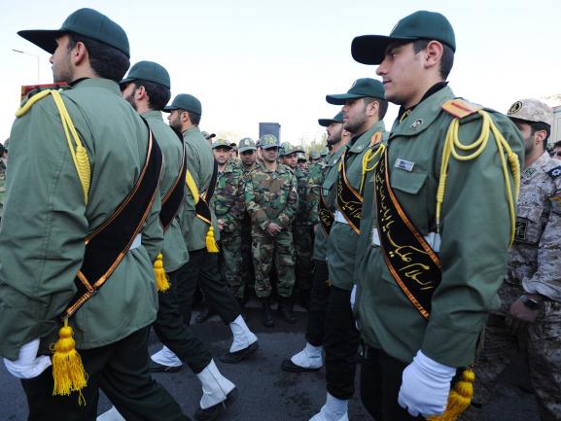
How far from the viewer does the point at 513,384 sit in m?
3.33

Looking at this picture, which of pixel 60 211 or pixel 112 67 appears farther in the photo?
pixel 112 67

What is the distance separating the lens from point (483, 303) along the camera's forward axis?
115 centimetres

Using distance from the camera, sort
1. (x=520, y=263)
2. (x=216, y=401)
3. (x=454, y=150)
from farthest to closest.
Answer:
(x=216, y=401), (x=520, y=263), (x=454, y=150)

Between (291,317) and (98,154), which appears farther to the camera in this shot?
(291,317)

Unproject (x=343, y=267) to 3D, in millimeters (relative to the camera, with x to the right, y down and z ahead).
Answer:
(443, 401, 2621)

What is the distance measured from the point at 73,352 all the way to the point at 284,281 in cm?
368

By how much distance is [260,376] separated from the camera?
3.47m

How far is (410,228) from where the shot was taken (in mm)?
1409

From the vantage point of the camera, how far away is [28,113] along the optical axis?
1.40 metres

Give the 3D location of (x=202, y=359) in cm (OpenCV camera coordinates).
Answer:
(-56, 108, 276)

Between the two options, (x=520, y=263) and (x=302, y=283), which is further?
(x=302, y=283)

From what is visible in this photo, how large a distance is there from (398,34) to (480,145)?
2.18 ft

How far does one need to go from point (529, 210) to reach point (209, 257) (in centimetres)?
265

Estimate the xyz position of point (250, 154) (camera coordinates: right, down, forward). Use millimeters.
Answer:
(-463, -873, 5857)

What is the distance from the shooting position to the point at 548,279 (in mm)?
2099

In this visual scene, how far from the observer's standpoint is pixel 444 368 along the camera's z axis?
3.94 feet

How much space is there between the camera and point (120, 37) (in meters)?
1.77

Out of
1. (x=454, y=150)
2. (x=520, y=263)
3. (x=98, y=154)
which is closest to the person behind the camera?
(x=454, y=150)

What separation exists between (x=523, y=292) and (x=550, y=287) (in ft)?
0.74

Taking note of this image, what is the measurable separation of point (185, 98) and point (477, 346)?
3.10 metres

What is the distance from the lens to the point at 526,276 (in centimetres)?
234

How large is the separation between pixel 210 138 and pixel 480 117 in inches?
256
